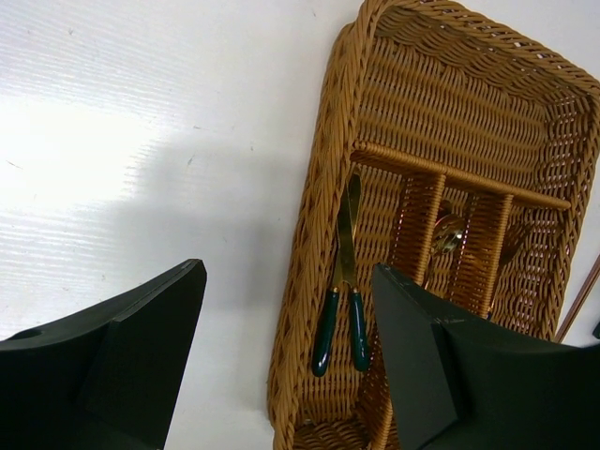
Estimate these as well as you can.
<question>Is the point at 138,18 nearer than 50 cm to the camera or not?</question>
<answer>yes</answer>
